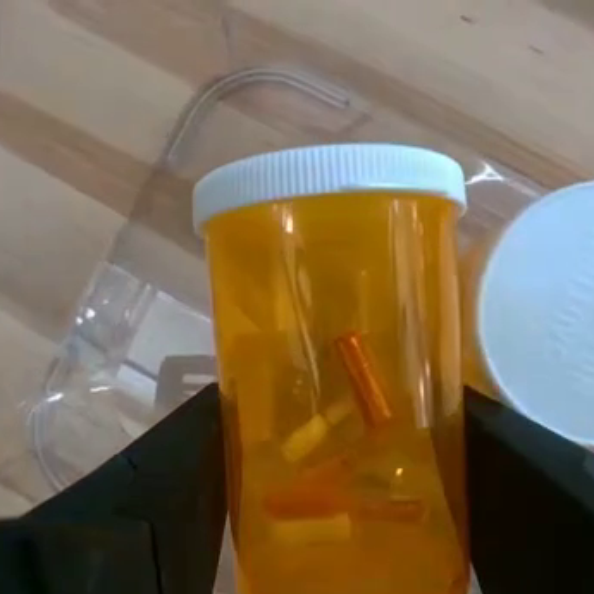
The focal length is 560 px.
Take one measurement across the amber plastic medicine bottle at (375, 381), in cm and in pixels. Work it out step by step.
Physical size ~ 3.7 cm
Edges: (220, 383), (461, 380)
Apparent size = sqrt((461 - 220)**2 + (383 - 380)**2) = 241 px
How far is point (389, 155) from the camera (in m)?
0.078
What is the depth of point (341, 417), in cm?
7.8
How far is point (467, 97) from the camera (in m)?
0.165
